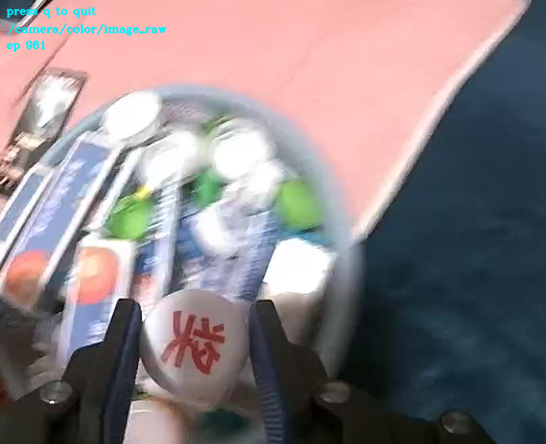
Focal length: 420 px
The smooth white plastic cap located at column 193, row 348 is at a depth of 11.0 cm.
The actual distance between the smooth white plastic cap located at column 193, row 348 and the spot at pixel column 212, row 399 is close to 1.6 cm.
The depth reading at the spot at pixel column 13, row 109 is 39.6 cm.
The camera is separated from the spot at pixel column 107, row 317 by 20.8 cm.
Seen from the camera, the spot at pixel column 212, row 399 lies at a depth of 10.9 cm.
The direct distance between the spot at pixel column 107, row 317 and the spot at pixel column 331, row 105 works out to 22.3 cm.
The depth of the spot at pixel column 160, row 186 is 24.5 cm.
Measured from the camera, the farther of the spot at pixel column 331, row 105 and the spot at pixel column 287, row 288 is the spot at pixel column 331, row 105.
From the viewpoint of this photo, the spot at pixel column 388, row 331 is 25.6 cm away.
